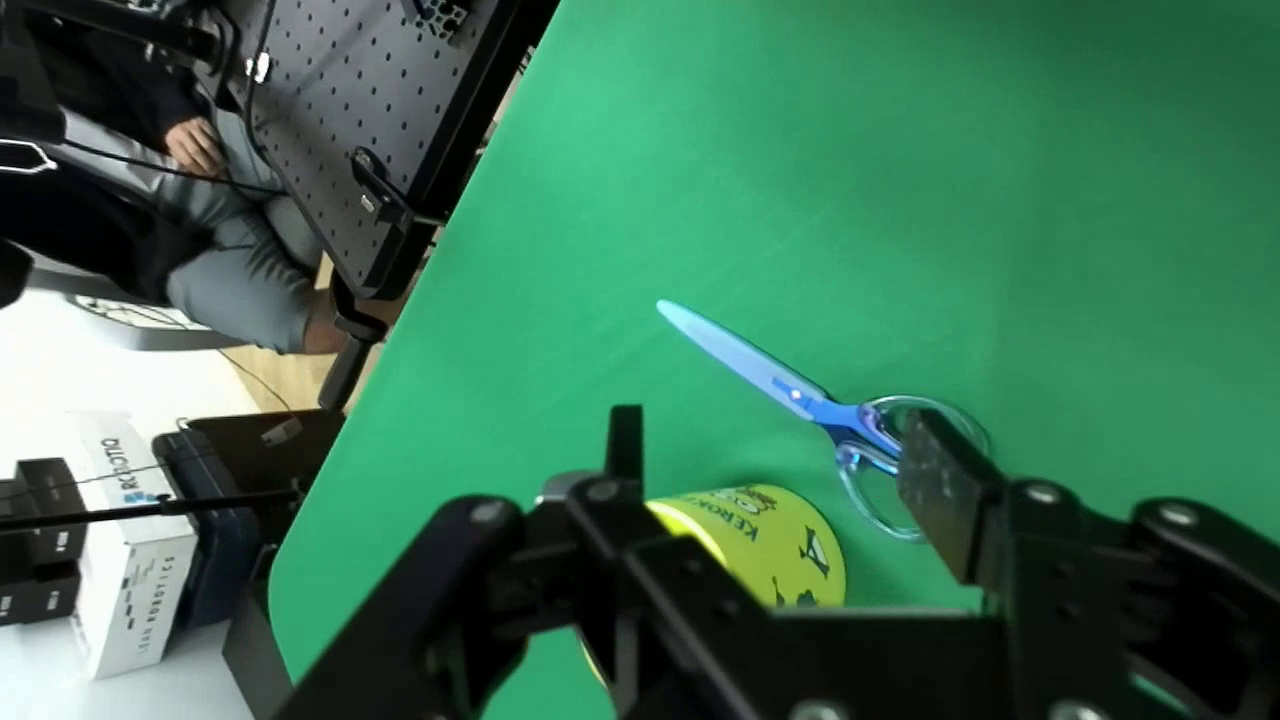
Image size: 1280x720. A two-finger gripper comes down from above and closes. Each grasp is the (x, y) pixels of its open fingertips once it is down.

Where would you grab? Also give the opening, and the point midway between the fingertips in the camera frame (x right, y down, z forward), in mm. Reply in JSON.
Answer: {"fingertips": [[379, 225], [417, 171]], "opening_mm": 59, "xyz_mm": [-188, -126, 560]}

